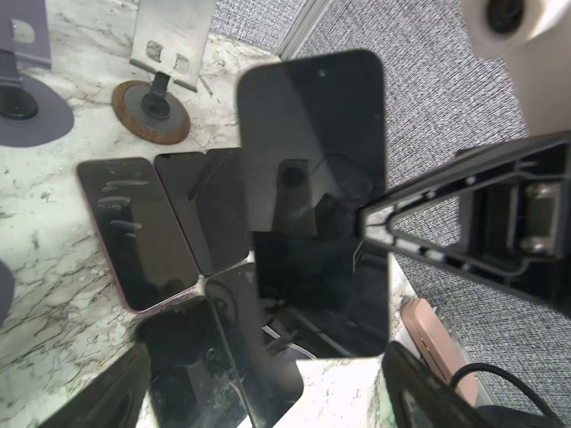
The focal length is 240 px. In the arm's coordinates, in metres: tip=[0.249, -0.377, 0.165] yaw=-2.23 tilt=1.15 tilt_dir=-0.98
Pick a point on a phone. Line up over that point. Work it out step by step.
Phone: pixel (151, 262)
Where the gripper would land: (159, 375)
Gap right in the picture ≈ -0.027 m
Gap up in the picture ≈ 0.085 m
Picture right, in the arm's axes = (cos(yaw), sin(yaw)) = (cos(-2.23), sin(-2.23)) = (-0.612, -0.790)
Picture up, in the arm's axes = (-sin(yaw), cos(yaw)) = (0.790, -0.612)
Move = gap right × picture right + gap up × picture up = -0.027 × (-0.612, -0.790) + 0.085 × (0.790, -0.612) = (0.084, -0.031) m
Target = tip + move = (0.249, -0.377) + (0.084, -0.031) = (0.333, -0.408) m
Distance to move = √(0.084² + (-0.031)²) = 0.090 m
Already lined up (within 0.02 m)? 0.090 ≥ 0.02, so no
